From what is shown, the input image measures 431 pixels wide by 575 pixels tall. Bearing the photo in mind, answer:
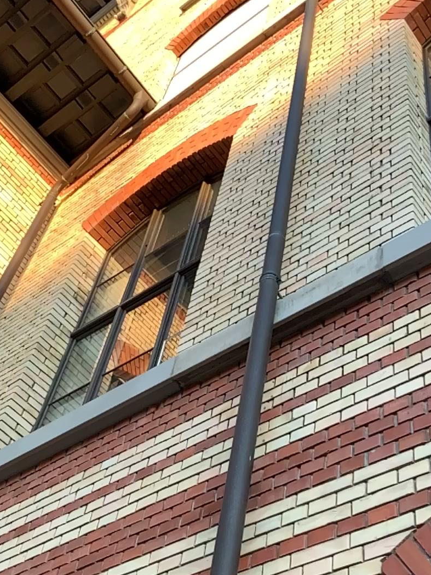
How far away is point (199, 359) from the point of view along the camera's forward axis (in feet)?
15.2

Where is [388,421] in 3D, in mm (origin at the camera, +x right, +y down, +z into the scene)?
(665, 513, 3314)

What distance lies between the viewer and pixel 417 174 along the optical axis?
4.75 metres

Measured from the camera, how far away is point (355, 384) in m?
3.61

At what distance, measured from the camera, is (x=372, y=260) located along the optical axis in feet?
13.3

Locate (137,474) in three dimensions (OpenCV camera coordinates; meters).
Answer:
(-0.38, 0.92, 4.28)

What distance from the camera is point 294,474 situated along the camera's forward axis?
3.42 m

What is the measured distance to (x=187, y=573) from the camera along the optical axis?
345 centimetres

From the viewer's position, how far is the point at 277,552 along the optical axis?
3.17 m

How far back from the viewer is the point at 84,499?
4.48 meters

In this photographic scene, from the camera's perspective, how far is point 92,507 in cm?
435
